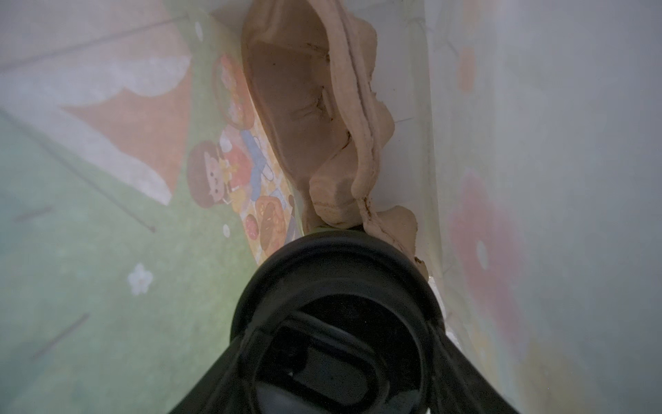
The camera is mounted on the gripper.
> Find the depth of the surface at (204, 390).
5.9 centimeters
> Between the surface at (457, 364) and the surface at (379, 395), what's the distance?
2.8 centimeters
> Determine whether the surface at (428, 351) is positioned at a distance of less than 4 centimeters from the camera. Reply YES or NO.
NO
